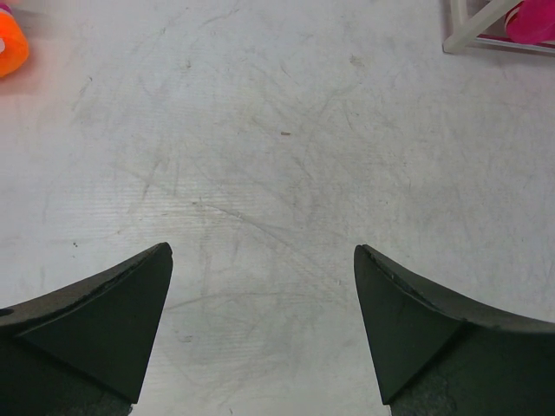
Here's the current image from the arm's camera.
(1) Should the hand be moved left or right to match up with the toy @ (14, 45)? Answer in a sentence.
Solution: To line up with the toy @ (14, 45), the gripper must shift left.
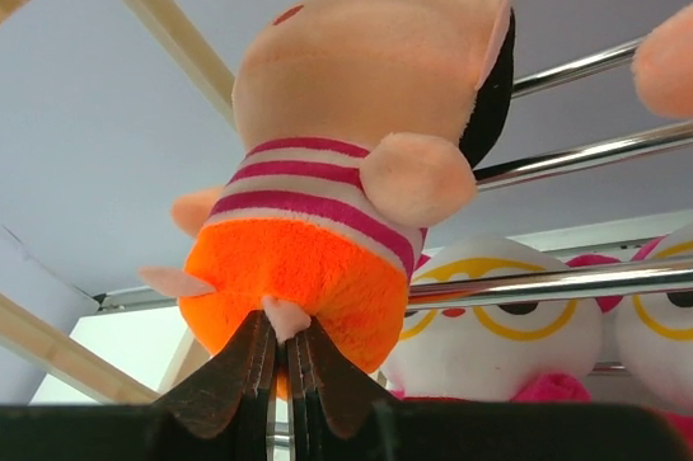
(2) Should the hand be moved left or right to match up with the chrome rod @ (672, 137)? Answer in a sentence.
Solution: To line up with the chrome rod @ (672, 137), the gripper must shift right.
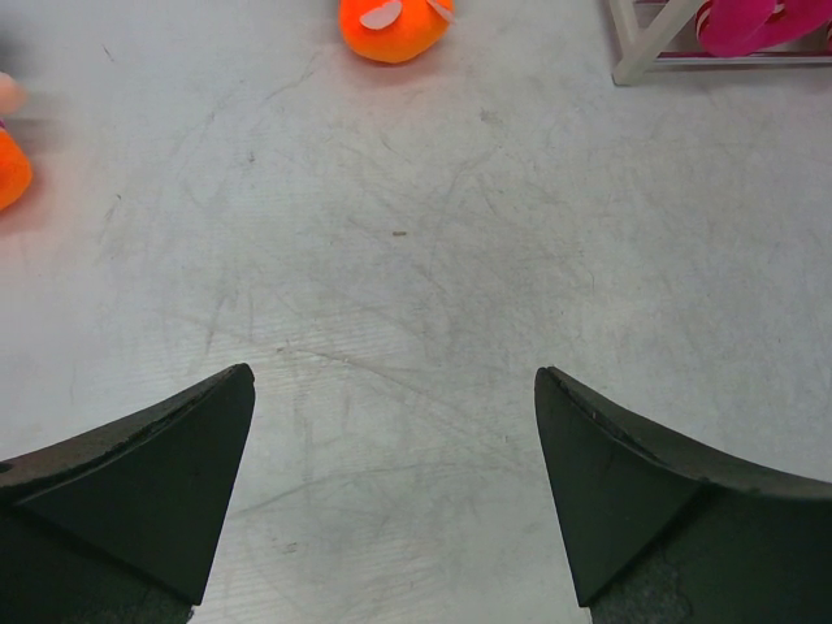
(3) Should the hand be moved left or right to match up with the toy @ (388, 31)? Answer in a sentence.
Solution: To line up with the toy @ (388, 31), the gripper must shift left.
